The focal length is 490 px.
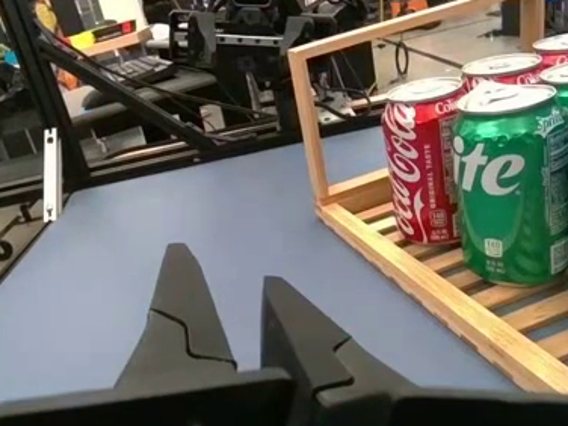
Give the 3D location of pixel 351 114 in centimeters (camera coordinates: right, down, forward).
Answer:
(10.5, -16.0, 81.2)

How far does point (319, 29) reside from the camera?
0.583m

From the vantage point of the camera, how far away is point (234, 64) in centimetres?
57.2

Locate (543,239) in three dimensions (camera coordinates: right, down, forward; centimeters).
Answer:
(16.5, 1.7, 33.8)

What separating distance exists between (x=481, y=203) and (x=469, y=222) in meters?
0.021

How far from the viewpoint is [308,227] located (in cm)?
52.7

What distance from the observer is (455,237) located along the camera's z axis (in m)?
0.416

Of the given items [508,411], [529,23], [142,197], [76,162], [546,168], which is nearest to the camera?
[508,411]

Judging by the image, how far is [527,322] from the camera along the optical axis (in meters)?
0.316

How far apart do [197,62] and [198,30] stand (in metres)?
0.039

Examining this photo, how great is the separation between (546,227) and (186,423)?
336mm

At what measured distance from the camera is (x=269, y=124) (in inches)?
32.58

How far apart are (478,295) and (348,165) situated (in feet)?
1.131

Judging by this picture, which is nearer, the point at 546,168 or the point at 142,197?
the point at 546,168

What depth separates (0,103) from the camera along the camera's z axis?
0.825m

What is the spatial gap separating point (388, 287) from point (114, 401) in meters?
0.372

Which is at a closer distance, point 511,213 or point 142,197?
point 511,213

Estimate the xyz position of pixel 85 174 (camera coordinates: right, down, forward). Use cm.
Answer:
(-35.5, -6.9, 83.6)

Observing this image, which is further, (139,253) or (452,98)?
(139,253)

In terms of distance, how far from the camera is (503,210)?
0.334m

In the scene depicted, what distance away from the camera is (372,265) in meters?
0.437

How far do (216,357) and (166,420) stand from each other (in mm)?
25

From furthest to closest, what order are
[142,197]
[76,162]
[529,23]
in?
[76,162] > [142,197] > [529,23]
